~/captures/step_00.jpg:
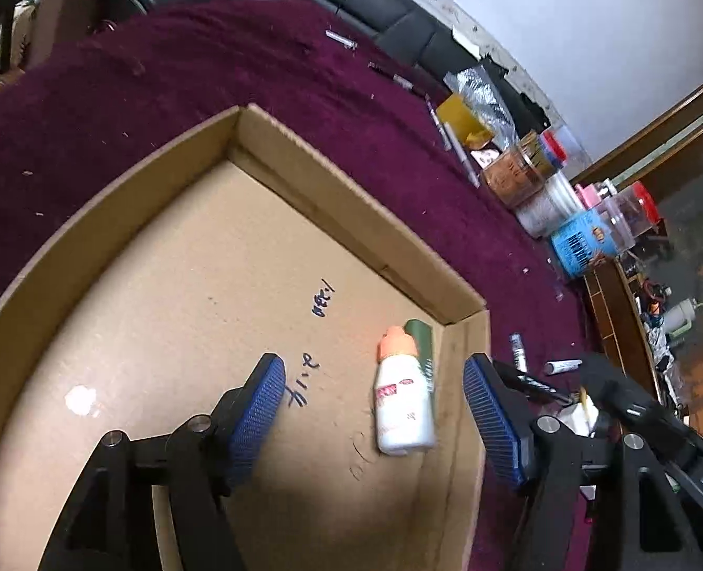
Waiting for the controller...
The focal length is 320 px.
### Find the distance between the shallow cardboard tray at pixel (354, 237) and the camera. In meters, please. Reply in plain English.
About 0.190 m from the camera.

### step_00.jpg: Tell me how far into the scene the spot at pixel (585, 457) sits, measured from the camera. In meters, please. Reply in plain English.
That's 0.060 m.

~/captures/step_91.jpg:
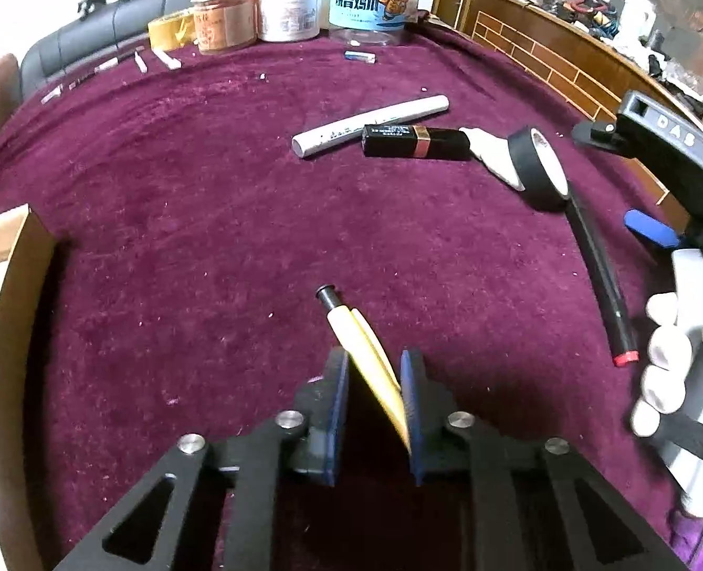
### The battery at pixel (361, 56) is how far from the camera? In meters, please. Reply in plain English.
The depth is 0.283 m.

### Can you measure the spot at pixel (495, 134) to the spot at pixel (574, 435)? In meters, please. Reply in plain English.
approx 0.233 m

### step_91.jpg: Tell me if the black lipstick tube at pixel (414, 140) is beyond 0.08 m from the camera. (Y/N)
Y

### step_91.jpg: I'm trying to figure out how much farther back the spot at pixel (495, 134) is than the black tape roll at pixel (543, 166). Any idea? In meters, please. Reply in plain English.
Something like 0.075 m.

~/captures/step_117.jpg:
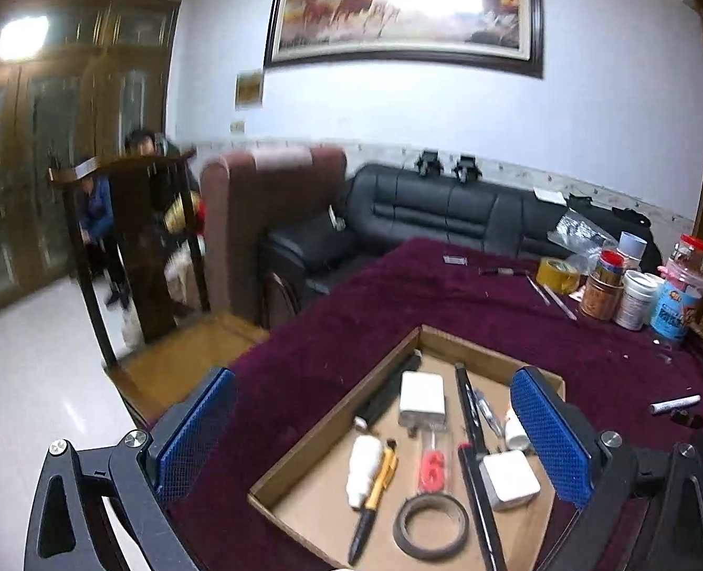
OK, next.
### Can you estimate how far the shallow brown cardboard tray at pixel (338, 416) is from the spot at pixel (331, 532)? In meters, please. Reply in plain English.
It's about 0.106 m.

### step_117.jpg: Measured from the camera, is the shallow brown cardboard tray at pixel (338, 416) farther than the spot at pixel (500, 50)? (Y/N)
N

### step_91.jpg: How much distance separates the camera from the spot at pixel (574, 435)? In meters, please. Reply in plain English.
About 0.115 m from the camera.

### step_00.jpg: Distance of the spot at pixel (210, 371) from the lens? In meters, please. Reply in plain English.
About 0.119 m from the camera.

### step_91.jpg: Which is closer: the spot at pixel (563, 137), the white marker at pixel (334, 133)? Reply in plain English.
The white marker at pixel (334, 133), it seems.

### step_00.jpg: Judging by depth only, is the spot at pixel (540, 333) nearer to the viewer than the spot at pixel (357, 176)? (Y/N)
N

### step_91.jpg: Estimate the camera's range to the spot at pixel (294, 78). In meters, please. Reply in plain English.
I'd say 0.256 m.

